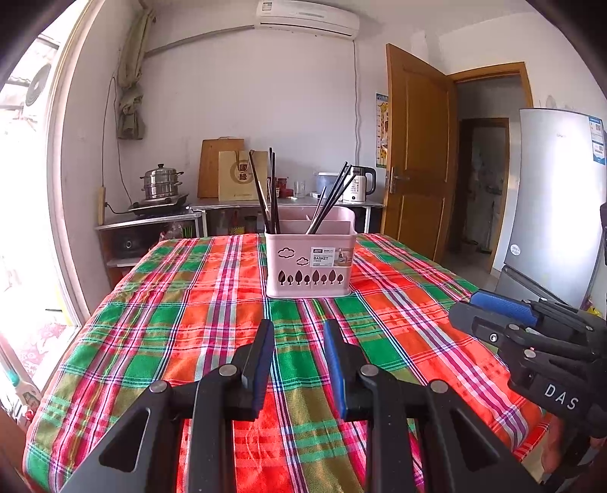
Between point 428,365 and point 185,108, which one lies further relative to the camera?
point 185,108

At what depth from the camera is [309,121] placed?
1.525 meters

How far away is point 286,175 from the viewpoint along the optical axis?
5.423 ft

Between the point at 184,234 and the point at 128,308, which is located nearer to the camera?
the point at 128,308

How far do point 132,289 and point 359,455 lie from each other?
0.451 metres

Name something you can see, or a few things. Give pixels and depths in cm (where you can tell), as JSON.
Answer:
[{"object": "fridge", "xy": [554, 209]}, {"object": "plaid tablecloth", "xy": [190, 322], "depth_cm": 30.3}, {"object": "pink utensil basket", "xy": [309, 266], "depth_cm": 37.6}, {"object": "steel steamer pot", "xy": [161, 186], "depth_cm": 119.4}]

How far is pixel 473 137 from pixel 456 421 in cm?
392.1

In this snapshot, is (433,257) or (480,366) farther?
(433,257)

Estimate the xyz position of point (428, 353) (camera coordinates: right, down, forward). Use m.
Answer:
(0.169, 0.116, 0.260)

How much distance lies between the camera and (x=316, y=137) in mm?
1590

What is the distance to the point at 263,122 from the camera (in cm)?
146.6

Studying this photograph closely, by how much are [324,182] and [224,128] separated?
839 millimetres

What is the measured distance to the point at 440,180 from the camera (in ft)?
5.018

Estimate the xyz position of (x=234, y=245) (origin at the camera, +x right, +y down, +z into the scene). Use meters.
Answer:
(-0.181, -0.053, 0.621)

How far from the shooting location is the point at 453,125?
1.381 metres

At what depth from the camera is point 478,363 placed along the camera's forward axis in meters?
0.225

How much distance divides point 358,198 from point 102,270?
170.0 cm

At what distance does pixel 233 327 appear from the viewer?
0.306 m
